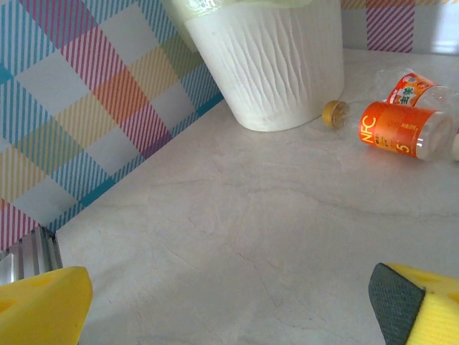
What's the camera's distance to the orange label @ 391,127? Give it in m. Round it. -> Around 0.34 m
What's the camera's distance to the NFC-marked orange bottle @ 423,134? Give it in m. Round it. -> Around 0.31 m
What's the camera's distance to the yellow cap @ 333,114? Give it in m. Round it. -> Around 0.42 m
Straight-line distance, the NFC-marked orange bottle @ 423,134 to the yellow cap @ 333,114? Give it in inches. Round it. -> Around 5 in
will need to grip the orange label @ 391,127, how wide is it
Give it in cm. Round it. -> Around 7 cm
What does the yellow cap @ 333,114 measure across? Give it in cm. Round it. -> Around 3 cm
